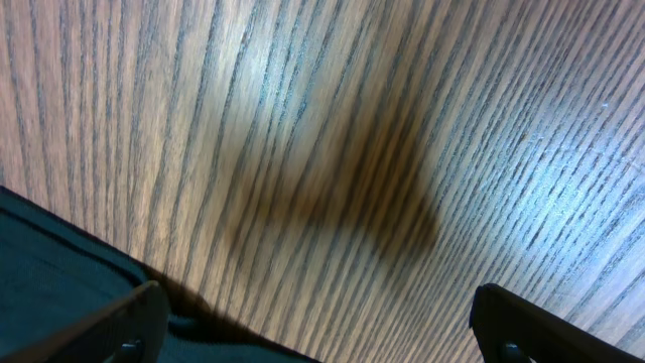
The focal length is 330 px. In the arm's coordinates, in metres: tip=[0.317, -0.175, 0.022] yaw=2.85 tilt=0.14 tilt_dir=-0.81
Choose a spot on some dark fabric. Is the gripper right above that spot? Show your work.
Dark fabric: pixel (66, 273)
Going straight down, the gripper lands at: (329, 245)
Error right in the picture ≈ -0.120 m
Error up in the picture ≈ -0.025 m
Picture right, in the arm's axes = (cos(yaw), sin(yaw)) = (cos(2.85), sin(2.85)) = (-0.958, 0.287)
Picture up, in the arm's axes = (-sin(yaw), cos(yaw)) = (-0.287, -0.958)
Move = error right × picture right + error up × picture up = -0.120 × (-0.958, 0.287) + (-0.025) × (-0.287, -0.958) = (0.122, -0.010) m
Goal = tip + move = (0.317, -0.175) + (0.122, -0.010) = (0.439, -0.185) m
Length of the move = √(0.122² + (-0.010)²) = 0.122 m
Lined up (within 0.02 m)? 0.122 ≥ 0.02, so no
